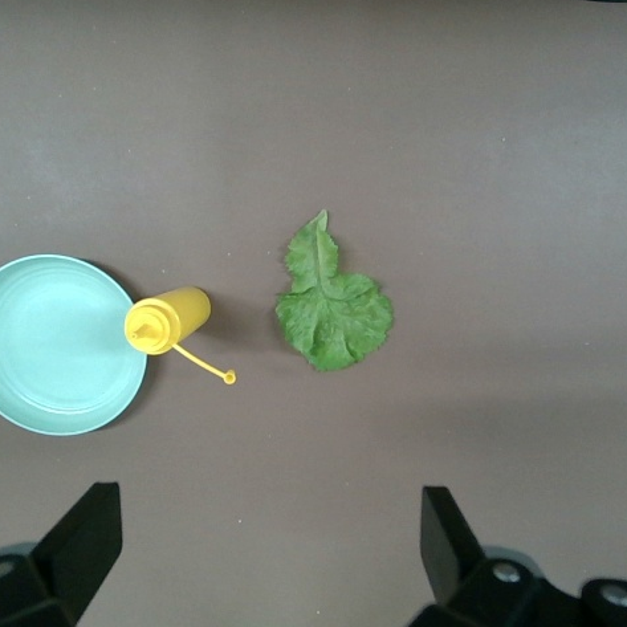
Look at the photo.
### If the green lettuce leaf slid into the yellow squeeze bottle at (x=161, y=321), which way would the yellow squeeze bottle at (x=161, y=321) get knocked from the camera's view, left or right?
Left

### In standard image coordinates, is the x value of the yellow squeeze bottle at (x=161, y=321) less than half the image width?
Yes

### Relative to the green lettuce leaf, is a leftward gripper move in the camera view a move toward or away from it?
Away from

